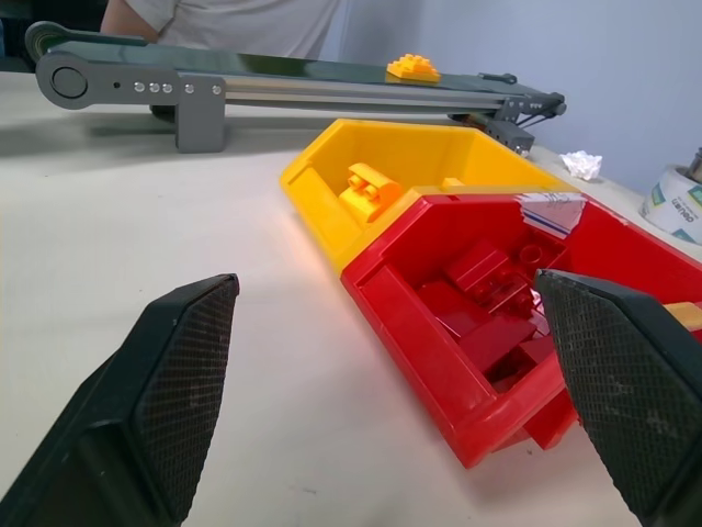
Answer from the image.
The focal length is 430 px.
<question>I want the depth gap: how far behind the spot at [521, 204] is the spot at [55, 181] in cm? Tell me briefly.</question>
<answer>My estimate is 6cm.</answer>
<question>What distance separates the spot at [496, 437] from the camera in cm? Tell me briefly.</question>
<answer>16cm.</answer>
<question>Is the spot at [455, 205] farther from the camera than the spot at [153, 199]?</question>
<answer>No.</answer>
